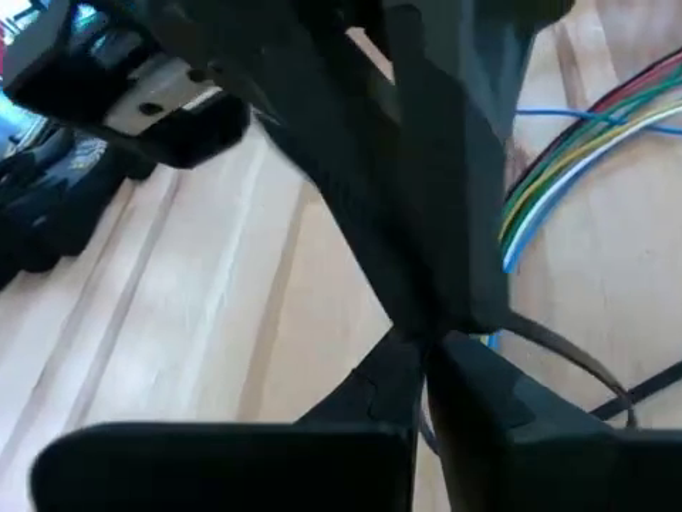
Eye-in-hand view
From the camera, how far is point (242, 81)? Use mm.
101 mm
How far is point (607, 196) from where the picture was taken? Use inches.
8 in
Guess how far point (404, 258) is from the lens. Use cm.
8 cm
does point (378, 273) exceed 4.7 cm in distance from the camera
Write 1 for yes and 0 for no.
1
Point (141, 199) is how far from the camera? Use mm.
371 mm
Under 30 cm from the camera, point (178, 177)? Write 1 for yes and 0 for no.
0
